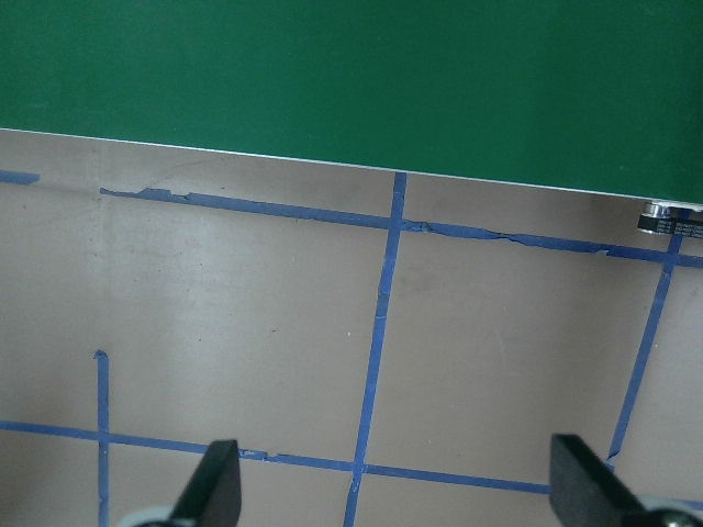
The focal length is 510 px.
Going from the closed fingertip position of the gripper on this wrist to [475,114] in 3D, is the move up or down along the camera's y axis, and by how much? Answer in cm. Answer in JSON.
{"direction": "up", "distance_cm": 15.6}

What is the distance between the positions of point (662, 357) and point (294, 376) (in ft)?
1.089

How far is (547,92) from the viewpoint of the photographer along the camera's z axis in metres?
0.335

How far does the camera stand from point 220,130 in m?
0.343

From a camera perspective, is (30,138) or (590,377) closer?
(30,138)

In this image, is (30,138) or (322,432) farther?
(322,432)

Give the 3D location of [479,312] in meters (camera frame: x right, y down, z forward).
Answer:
(0.111, 0.043, 0.450)

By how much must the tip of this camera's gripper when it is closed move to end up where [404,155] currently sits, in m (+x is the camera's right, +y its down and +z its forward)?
(0.023, -0.131, 0.185)

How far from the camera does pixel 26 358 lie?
468 millimetres

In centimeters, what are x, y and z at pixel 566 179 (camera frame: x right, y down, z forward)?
(14.4, -5.7, 34.7)

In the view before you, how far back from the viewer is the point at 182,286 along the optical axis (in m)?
0.449

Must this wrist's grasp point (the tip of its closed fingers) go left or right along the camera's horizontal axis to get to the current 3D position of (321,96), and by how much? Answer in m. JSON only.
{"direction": "left", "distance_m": 0.033}

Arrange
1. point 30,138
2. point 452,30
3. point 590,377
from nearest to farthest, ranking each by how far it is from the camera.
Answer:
point 452,30 < point 30,138 < point 590,377

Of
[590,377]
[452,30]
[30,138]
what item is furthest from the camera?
[590,377]

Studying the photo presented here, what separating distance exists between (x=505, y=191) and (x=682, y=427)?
28.4cm

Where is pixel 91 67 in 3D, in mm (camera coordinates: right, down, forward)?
(-172, -129, 335)

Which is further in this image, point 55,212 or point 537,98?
point 55,212

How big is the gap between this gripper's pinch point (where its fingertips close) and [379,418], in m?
0.329

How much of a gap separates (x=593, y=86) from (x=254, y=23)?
8.82 inches

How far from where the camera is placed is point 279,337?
45.9 centimetres

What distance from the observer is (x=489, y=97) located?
13.22 inches

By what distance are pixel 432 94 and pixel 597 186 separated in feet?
0.421

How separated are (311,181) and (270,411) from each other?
0.217m

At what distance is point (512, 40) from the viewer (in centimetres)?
32.8

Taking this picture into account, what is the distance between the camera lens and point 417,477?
1.613 feet

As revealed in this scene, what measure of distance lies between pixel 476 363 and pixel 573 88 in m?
0.244

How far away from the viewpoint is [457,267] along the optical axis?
0.440m
